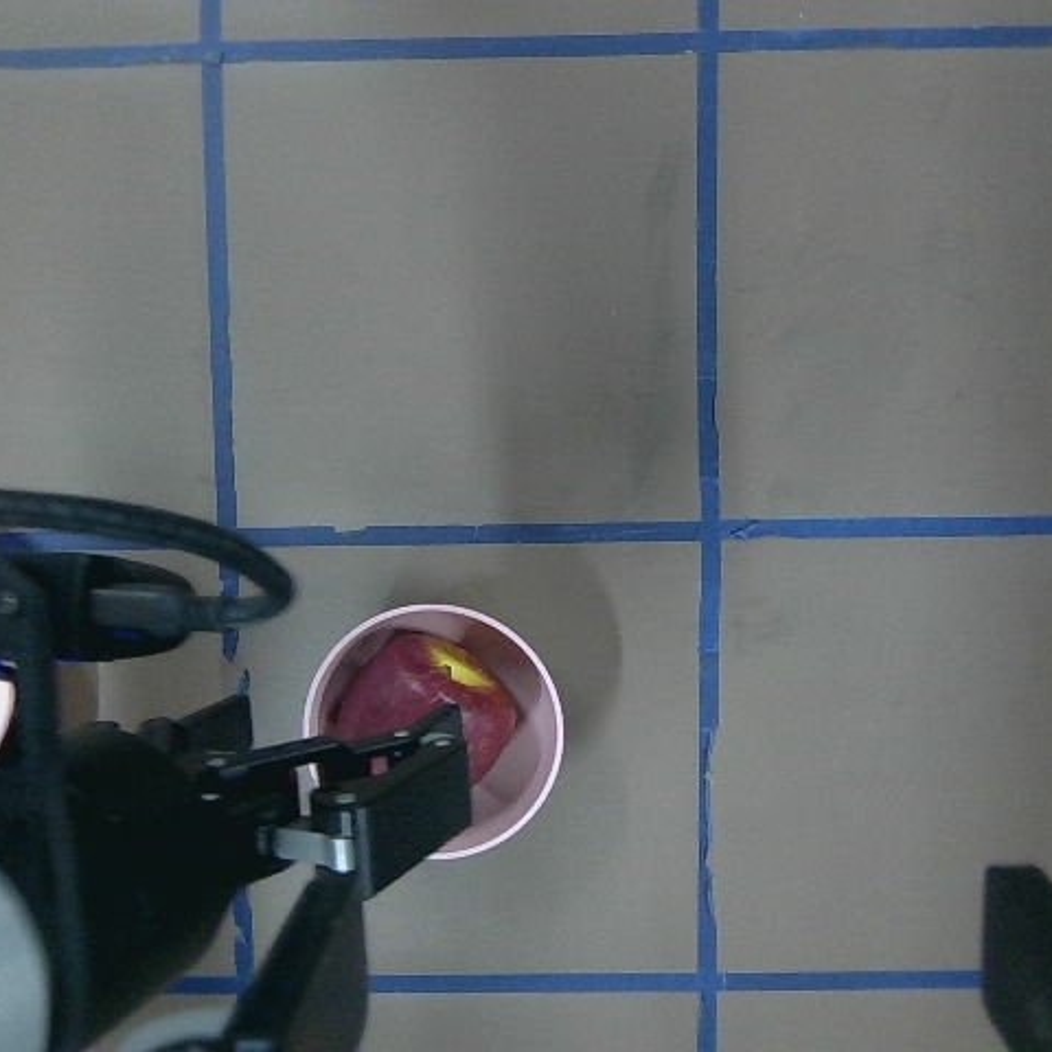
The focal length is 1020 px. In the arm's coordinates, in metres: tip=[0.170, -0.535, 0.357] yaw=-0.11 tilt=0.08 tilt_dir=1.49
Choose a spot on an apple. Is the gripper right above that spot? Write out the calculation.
Apple: pixel (419, 673)
Spot straight below the gripper: (624, 626)
Offset right in the picture ≈ -0.099 m
Offset up in the picture ≈ -0.016 m
Picture right, in the arm's axes = (cos(yaw), sin(yaw)) = (cos(-0.11), sin(-0.11)) = (0.994, -0.110)
Picture up, in the arm's axes = (-sin(yaw), cos(yaw)) = (0.110, 0.994)
Move = offset right × picture right + offset up × picture up = -0.099 × (0.994, -0.110) + (-0.016) × (0.110, 0.994) = (-0.100, -0.005) m
Target = tip + move = (0.170, -0.535) + (-0.100, -0.005) = (0.070, -0.540) m
Distance to move = √((-0.100)² + (-0.005)²) = 0.100 m
Lined up (within 0.02 m)? 0.100 ≥ 0.02, so no
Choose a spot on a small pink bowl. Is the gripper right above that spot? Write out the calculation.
Small pink bowl: pixel (511, 790)
Spot straight below the gripper: (624, 626)
Offset right in the picture ≈ -0.060 m
Offset up in the picture ≈ -0.082 m
Picture right, in the arm's axes = (cos(yaw), sin(yaw)) = (cos(-0.11), sin(-0.11)) = (0.994, -0.110)
Picture up, in the arm's axes = (-sin(yaw), cos(yaw)) = (0.110, 0.994)
Move = offset right × picture right + offset up × picture up = -0.060 × (0.994, -0.110) + (-0.082) × (0.110, 0.994) = (-0.069, -0.075) m
Target = tip + move = (0.170, -0.535) + (-0.069, -0.075) = (0.101, -0.610) m
Distance to move = √((-0.069)² + (-0.075)²) = 0.102 m
Lined up (within 0.02 m)? 0.102 ≥ 0.02, so no
